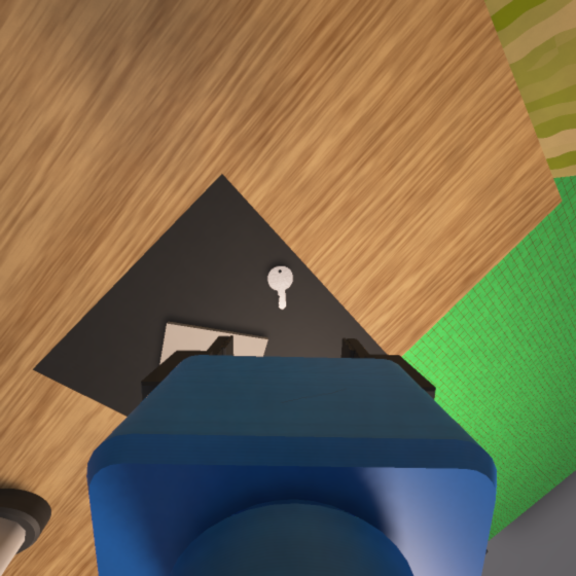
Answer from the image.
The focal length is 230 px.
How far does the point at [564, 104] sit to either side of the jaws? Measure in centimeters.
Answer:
33 to the right
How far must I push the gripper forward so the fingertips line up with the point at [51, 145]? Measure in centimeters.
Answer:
6
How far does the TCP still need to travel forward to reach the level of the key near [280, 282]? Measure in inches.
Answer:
4
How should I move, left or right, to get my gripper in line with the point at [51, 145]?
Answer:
left
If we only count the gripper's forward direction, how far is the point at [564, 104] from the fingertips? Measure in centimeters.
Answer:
16
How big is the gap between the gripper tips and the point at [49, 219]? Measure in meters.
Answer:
0.23
